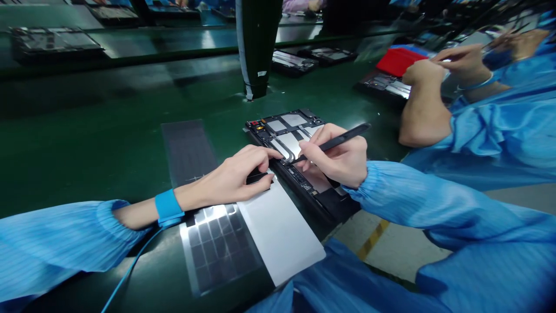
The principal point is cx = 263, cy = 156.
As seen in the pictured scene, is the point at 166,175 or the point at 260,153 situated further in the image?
the point at 166,175

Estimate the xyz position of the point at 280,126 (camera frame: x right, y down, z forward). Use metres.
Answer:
(0.032, -0.076, 0.256)

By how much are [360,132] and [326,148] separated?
3.7 cm

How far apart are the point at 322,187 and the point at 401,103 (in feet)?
1.454

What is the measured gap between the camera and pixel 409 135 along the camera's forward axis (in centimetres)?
27.6

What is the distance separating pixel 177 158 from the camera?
8.70 inches

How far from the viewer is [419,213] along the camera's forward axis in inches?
5.88

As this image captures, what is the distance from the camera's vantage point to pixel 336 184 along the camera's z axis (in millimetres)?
200

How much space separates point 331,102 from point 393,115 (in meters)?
0.174

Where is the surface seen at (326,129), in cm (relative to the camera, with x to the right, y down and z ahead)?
(6.9, -4.0, 14.8)

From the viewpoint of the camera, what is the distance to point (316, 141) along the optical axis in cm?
15.8

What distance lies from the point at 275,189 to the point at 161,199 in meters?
0.141

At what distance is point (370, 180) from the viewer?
155 millimetres

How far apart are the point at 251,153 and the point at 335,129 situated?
0.098 m

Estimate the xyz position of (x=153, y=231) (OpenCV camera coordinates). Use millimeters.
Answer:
(-131, 116, 159)

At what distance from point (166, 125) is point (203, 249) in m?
0.269

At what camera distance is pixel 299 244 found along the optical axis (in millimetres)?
164

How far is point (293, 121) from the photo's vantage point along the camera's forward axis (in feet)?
0.882

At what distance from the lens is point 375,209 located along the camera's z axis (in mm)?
153

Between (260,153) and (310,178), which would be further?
(310,178)
